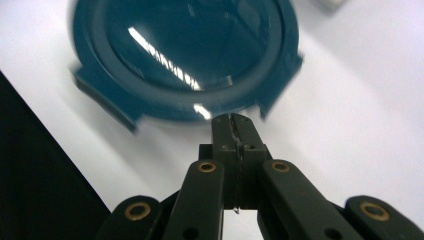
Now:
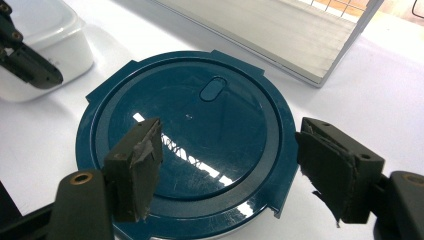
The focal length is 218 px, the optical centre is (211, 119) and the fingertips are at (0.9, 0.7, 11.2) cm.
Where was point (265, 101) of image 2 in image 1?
[276, 20]
